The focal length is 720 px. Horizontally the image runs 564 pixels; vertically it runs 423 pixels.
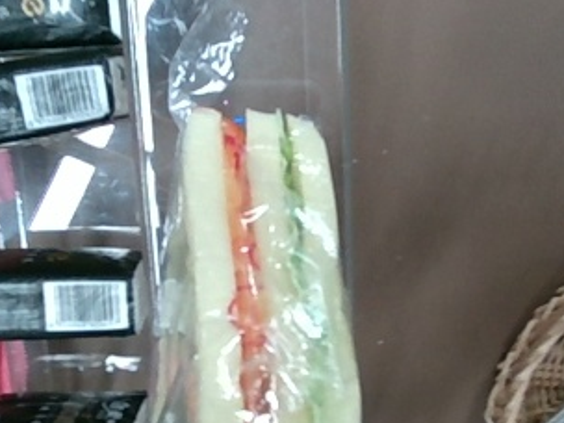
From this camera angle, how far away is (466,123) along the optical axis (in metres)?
0.41

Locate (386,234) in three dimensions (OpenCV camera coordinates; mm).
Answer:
(61, 14, 418)

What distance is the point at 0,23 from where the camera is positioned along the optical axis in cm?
28.5

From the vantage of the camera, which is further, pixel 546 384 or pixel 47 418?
pixel 546 384

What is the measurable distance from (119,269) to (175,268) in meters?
0.05

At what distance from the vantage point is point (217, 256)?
0.22 meters

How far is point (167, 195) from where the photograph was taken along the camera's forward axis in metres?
0.27

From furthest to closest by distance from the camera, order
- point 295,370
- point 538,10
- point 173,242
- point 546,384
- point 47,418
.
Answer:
point 546,384 > point 538,10 > point 47,418 > point 173,242 > point 295,370

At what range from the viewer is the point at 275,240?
223 mm

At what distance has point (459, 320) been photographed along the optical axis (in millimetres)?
426

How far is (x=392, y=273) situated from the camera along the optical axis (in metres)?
0.42

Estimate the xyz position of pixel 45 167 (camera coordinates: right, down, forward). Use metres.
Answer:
(-0.132, -0.024, 0.407)

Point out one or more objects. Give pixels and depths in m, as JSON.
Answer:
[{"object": "sandwich", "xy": [264, 342], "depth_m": 0.200}]

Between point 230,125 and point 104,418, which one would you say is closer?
point 230,125

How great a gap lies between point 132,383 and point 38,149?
14.1 centimetres

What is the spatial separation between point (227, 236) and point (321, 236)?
0.03 metres

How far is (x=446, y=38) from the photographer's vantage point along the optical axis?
0.40 metres
